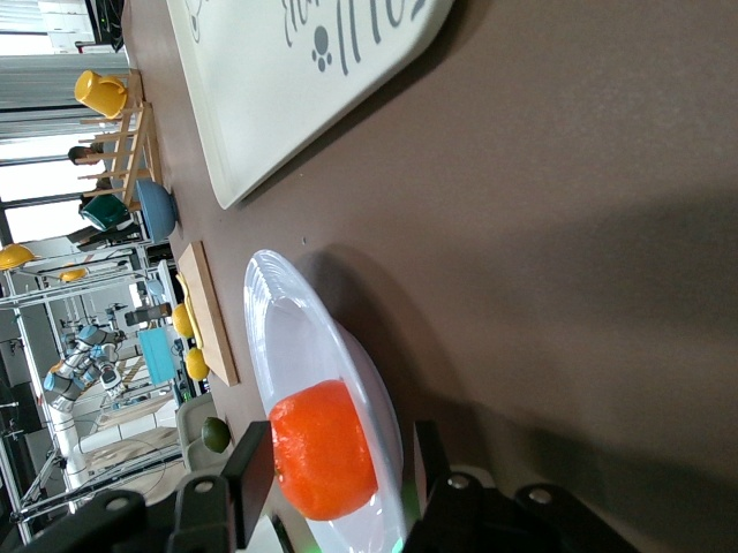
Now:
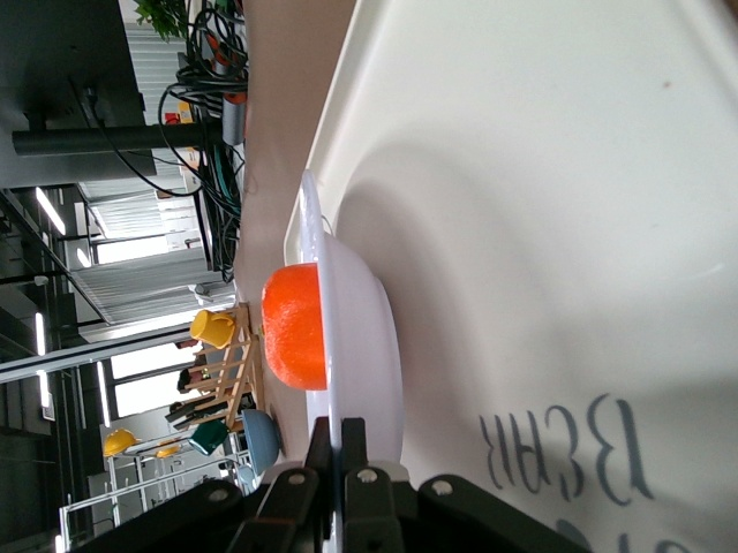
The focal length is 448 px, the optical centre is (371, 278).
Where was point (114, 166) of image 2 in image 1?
out of view
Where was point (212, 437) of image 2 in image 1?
[109, 211]
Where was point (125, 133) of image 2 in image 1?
out of view
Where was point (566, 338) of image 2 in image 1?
out of view
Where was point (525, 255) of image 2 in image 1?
out of view
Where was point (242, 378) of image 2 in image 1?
[137, 150]
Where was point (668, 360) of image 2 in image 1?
out of view
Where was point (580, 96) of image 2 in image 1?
out of view
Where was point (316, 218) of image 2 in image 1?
out of view
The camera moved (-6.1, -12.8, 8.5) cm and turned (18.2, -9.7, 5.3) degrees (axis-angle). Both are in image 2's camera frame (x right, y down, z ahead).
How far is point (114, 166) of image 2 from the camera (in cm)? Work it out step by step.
Same point in image 1: out of view, so can't triangulate
Depth ≈ 82.4 cm
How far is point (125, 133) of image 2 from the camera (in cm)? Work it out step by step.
Same point in image 1: out of view, so can't triangulate
Depth ≈ 76.5 cm
